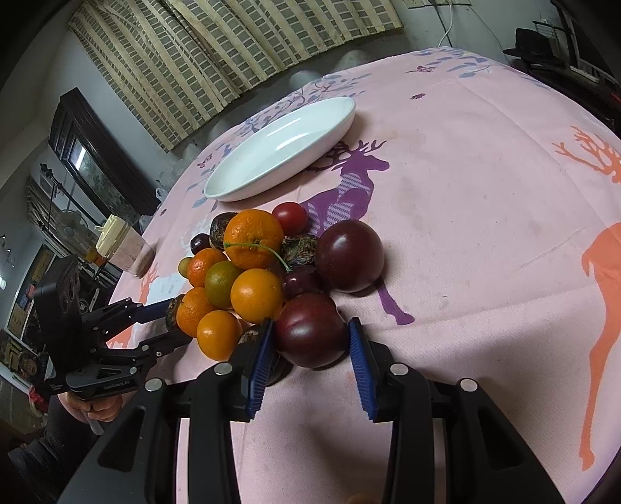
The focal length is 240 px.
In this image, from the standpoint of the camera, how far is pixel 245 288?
14.8 cm

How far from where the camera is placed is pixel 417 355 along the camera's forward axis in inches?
4.02

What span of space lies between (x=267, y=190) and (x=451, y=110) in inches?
9.81

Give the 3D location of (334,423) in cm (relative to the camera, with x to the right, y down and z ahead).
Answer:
(1.1, 8.0, 10.1)

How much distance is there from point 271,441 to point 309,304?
84mm

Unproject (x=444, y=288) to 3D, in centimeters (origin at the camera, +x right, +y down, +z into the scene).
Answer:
(7.2, 1.3, 11.6)

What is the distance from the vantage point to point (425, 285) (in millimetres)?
124

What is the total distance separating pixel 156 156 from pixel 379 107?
159.1 centimetres

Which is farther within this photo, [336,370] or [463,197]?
[463,197]

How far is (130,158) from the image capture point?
1.240 meters

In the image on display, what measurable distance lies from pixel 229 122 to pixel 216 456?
139.1 cm

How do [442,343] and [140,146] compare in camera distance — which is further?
[140,146]

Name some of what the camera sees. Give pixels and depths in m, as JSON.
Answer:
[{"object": "cherry", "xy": [303, 281], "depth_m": 0.139}, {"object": "lidded jar", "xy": [120, 248], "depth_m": 0.328}]

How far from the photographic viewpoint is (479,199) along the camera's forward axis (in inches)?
5.19

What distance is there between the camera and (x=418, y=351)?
0.103 m

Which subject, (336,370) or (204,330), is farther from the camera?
(204,330)

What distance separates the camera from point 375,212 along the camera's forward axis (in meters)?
0.175

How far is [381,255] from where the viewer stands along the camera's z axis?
0.127 metres
